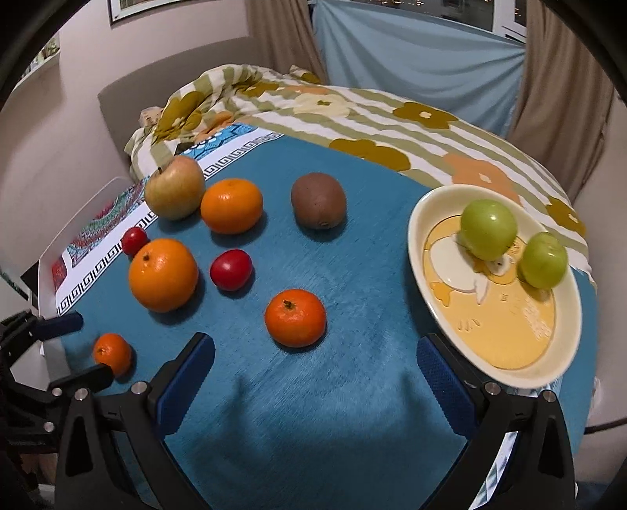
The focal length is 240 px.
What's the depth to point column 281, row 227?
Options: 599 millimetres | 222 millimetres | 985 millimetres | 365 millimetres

222 millimetres

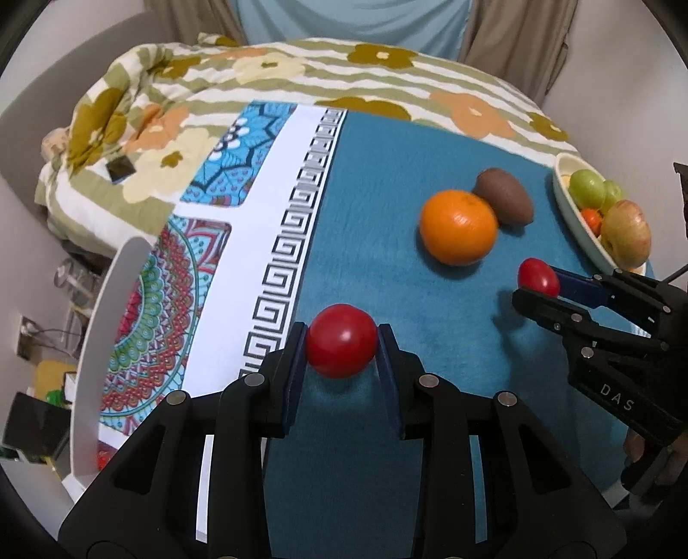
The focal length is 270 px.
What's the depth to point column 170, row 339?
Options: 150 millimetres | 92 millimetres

150 millimetres

